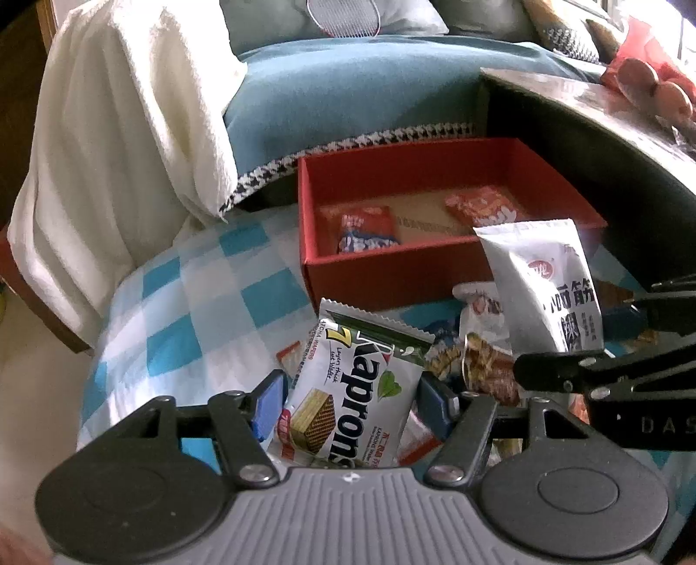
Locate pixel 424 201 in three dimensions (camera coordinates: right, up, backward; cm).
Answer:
(9.4, 11.9, -37.4)

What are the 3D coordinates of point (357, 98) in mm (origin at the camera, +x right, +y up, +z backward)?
(13, 237, -328)

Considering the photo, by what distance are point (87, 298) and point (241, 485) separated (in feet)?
1.46

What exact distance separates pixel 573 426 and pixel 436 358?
0.517ft

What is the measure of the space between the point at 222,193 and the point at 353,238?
14.4 centimetres

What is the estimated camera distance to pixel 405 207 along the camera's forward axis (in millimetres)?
369

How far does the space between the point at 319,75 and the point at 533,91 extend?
0.854ft

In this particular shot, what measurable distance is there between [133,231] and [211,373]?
9.24 inches

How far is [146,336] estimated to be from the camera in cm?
28.0

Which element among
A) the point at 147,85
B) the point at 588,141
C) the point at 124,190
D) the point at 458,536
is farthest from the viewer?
the point at 124,190

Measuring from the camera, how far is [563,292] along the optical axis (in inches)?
5.50

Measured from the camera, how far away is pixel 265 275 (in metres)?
0.32

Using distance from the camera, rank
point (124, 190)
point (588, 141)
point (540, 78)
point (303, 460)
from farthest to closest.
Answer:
1. point (540, 78)
2. point (124, 190)
3. point (588, 141)
4. point (303, 460)

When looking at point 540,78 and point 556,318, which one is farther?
point 540,78

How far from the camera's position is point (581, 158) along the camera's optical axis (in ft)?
0.92

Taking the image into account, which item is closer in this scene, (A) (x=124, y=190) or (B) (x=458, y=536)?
(B) (x=458, y=536)

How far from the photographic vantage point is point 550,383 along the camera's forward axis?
0.12 metres

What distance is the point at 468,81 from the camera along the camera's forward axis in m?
0.36

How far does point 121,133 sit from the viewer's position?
0.804 ft

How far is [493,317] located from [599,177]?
23.2 centimetres

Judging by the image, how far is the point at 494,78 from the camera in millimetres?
323

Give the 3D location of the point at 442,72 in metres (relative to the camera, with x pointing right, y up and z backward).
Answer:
(0.130, 0.309, -0.348)

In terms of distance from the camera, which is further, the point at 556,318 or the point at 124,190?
the point at 124,190
